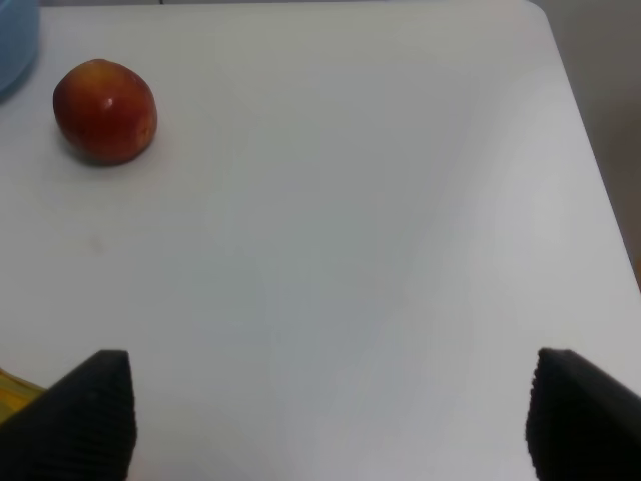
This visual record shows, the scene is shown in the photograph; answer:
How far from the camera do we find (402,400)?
35.9 centimetres

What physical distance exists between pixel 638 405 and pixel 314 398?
0.279 m

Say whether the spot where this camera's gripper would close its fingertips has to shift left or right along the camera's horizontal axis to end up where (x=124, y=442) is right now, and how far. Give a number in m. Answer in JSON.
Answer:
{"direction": "left", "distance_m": 0.041}

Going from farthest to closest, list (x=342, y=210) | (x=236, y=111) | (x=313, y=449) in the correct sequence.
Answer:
1. (x=236, y=111)
2. (x=342, y=210)
3. (x=313, y=449)

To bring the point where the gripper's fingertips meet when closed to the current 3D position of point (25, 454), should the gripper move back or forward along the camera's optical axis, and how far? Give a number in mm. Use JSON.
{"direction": "back", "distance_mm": 39}

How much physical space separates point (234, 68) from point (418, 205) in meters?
0.229

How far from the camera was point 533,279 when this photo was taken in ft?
1.342

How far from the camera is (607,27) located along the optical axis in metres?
0.672

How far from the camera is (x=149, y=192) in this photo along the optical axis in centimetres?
46.8

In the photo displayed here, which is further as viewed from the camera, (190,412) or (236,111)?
(236,111)

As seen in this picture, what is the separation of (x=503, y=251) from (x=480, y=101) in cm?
16.0

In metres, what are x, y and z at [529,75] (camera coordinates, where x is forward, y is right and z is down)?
(0.541, 0.187, -0.150)

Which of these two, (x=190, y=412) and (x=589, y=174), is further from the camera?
(x=589, y=174)

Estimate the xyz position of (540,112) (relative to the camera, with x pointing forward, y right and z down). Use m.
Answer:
(0.511, 0.186, -0.110)

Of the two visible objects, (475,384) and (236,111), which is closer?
(475,384)

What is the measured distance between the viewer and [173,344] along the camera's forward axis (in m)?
0.387

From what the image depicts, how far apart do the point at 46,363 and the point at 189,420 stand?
4.02 inches

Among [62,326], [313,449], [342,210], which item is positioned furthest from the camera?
[342,210]

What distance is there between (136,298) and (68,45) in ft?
1.020

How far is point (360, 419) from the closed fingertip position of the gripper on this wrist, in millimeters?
245

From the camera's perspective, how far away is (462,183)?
464 millimetres

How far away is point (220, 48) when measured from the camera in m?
0.578

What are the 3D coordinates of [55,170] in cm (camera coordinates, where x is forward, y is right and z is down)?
(48.4, -20.9, -5.8)

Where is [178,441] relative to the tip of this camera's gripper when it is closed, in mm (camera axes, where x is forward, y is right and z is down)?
(229, -85, 82)

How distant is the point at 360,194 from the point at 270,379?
162 mm

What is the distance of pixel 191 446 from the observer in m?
0.346

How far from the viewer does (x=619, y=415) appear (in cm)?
9.2
